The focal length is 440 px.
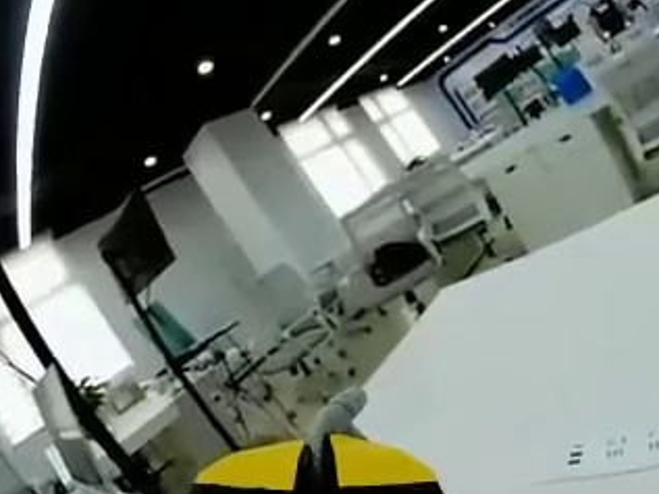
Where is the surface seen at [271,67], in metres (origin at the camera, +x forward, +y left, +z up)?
(4.394, 0.602, 1.916)

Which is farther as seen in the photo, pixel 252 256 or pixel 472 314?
pixel 252 256

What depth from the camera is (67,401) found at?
570 millimetres

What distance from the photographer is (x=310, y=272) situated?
13.567ft

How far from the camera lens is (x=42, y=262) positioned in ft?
13.290

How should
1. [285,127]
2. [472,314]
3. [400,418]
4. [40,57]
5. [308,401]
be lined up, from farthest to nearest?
[285,127], [308,401], [40,57], [472,314], [400,418]

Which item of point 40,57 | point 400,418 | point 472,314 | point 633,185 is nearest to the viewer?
point 400,418

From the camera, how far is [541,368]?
51.7 cm

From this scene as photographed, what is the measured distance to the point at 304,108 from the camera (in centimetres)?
520.4

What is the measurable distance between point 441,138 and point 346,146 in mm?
1247

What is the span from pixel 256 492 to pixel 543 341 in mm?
592

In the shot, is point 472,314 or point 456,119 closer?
point 472,314

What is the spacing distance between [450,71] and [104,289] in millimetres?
5154

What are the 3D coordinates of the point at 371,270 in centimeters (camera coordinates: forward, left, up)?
(274.3, -26.0, -14.8)

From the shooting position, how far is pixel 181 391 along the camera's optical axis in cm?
207.1

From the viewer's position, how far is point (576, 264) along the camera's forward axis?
2.313 ft

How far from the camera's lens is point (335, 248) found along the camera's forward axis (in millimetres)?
4632

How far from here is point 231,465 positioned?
0.301 ft

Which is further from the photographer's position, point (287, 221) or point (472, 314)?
point (287, 221)

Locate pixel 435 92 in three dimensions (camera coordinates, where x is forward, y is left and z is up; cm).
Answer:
(562.9, -146.0, 209.7)

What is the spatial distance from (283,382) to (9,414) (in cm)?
286.0

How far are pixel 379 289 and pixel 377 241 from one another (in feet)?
1.395

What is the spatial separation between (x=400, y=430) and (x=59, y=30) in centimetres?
294.9
